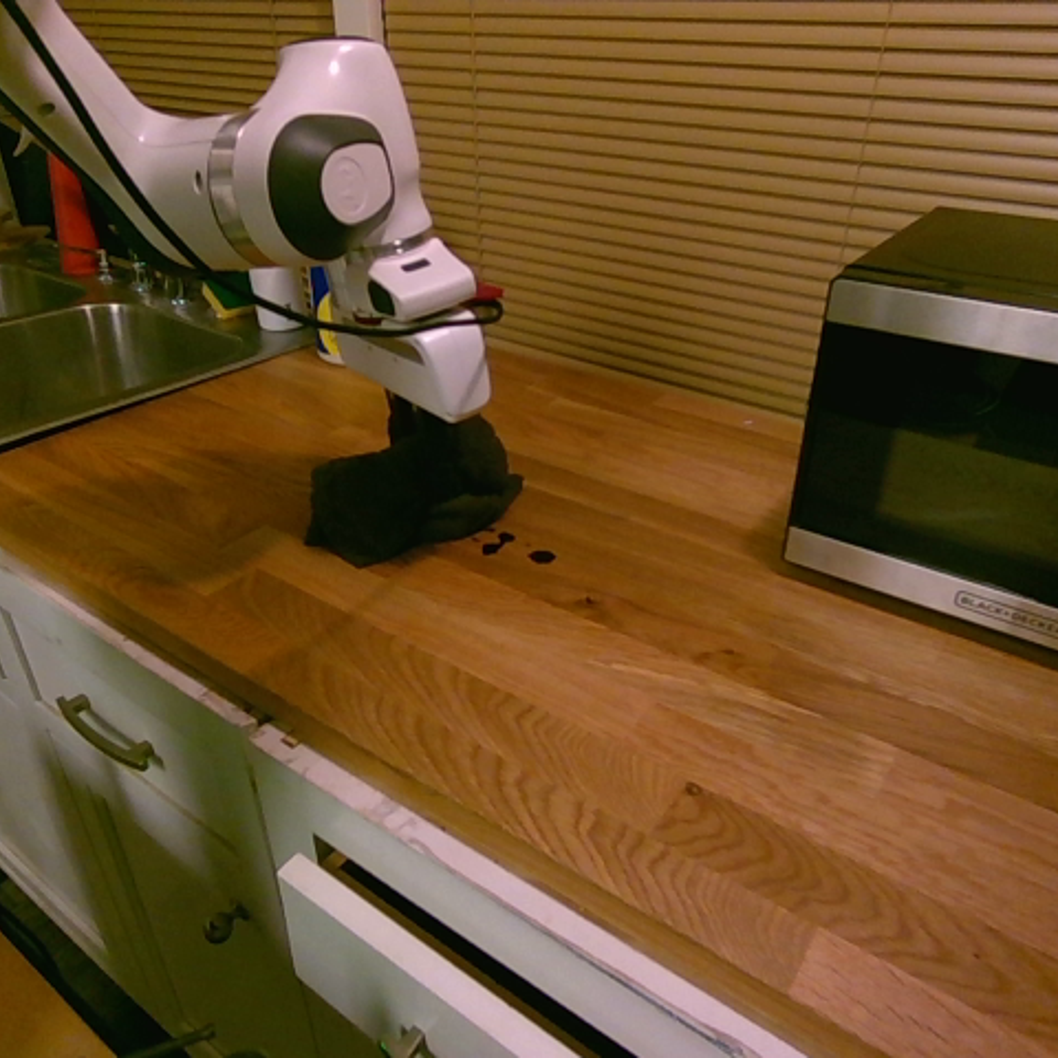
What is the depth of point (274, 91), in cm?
53.3
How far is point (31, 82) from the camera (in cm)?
47.3
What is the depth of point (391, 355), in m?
0.672
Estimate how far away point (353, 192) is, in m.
0.537
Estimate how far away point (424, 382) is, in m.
0.639
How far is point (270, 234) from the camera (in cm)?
52.3
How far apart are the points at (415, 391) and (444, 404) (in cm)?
4.9
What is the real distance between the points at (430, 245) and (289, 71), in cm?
14.4
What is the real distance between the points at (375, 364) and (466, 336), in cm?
12.5
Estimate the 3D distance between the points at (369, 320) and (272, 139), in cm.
17.0
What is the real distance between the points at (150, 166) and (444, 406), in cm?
23.7
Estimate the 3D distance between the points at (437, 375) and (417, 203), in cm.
12.7
